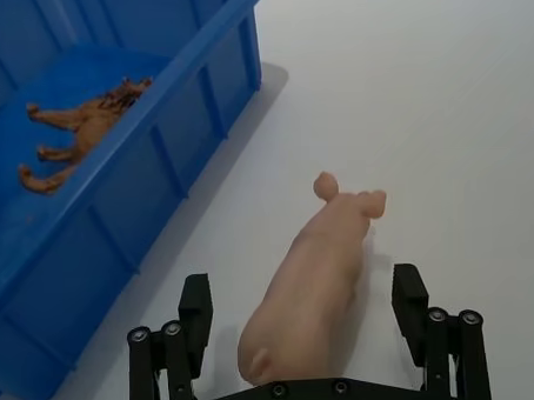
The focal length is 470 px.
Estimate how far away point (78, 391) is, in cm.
18.7
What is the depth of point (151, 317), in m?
0.205
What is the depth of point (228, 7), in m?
0.240
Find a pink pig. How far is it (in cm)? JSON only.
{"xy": [288, 334], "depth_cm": 14.7}
